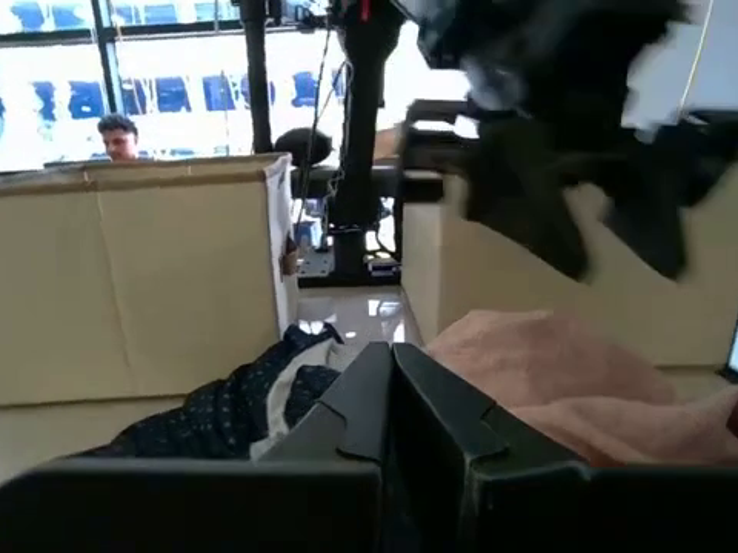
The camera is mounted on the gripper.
The pink cloth located at (563, 383) sits 281 millimetres from the camera.
The distance from the spot at pixel (672, 157) to the pink cloth located at (563, 383) is 130 millimetres.
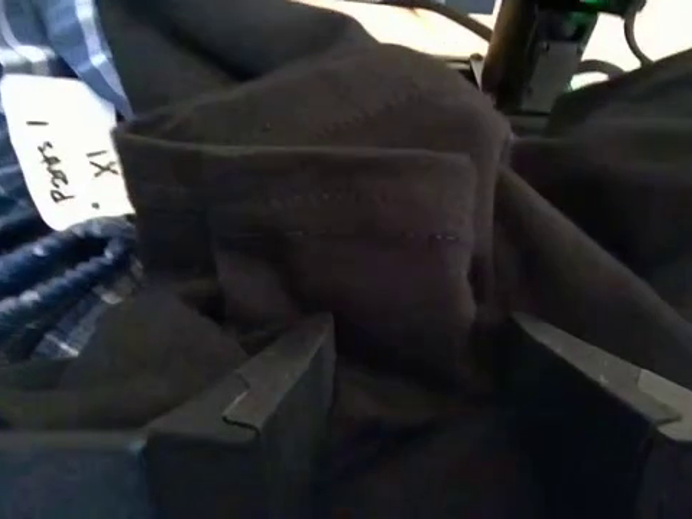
The black garment located at (348, 216) sits 103 millimetres from the camera.
The distance from the black garment located at (348, 216) to the spot at pixel (189, 156) is 39 millimetres.
